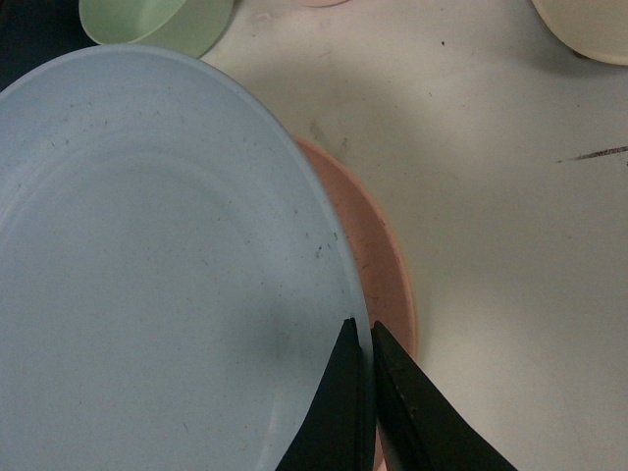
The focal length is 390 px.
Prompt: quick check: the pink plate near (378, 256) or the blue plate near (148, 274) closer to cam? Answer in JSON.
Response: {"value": "blue plate"}

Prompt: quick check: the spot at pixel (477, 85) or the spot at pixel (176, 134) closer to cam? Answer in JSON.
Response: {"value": "spot at pixel (176, 134)"}

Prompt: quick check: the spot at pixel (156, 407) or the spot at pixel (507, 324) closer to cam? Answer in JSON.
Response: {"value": "spot at pixel (156, 407)"}

